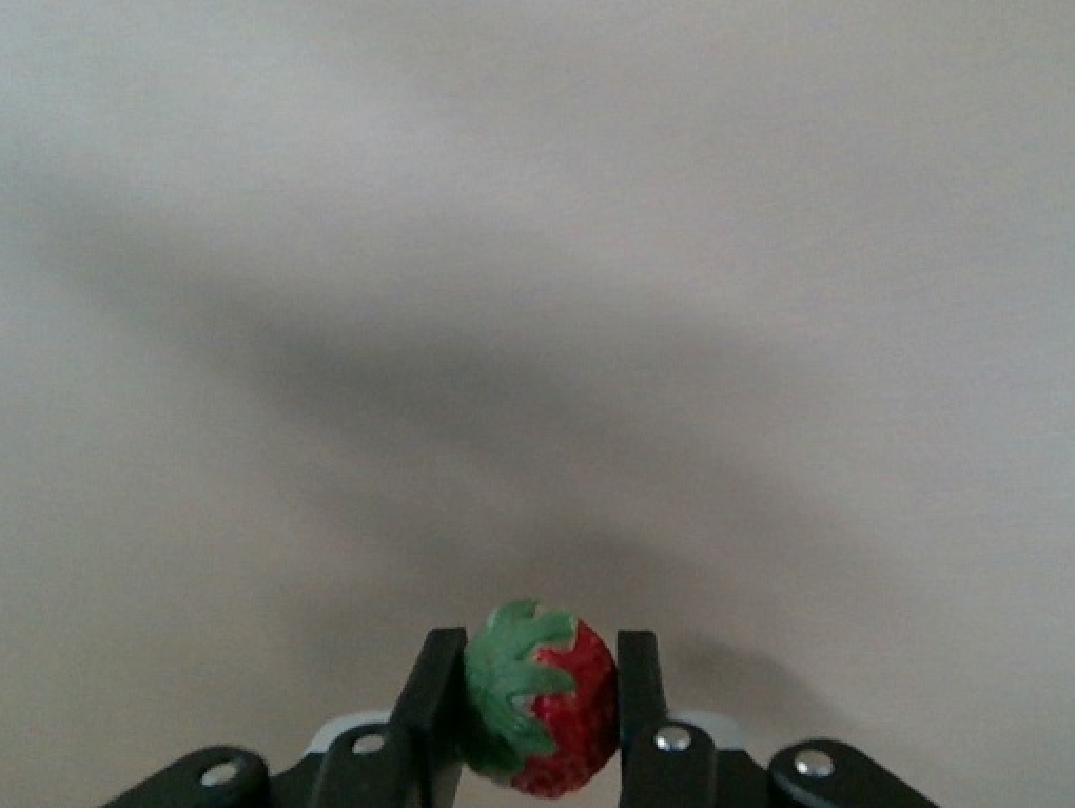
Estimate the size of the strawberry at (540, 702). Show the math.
Physical size ≈ 3.0 cm
Opposite edges: (538, 796), (542, 610)
Apparent size = √((542 - 538)² + (796 - 610)²) = 186 px
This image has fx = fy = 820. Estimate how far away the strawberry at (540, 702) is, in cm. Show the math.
Distance from the camera = focal length × physical size / apparent size = 820 × 3.0 / 186 = 13.2 cm
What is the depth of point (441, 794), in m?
0.13
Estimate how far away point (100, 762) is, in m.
0.25
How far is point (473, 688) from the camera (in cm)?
13.8
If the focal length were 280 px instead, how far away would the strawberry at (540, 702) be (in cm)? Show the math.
Distance from the camera = focal length × physical size / apparent size = 280 × 3.0 / 186 = 4.5 cm
